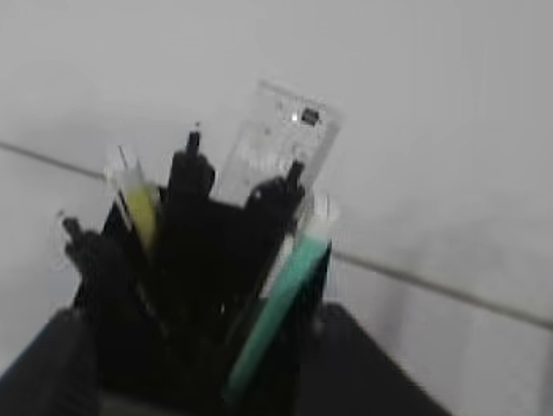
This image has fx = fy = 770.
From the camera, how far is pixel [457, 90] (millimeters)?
Maybe 435 millimeters.
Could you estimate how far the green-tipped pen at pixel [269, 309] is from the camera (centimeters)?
Maybe 26.6 centimeters.
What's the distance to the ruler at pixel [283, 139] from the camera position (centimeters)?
Somewhere near 24.7 centimeters.
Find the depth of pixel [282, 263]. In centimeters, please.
Close to 25.9 centimeters.
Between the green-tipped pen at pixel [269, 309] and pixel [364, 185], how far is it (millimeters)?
~146 millimeters
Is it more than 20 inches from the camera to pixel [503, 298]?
No
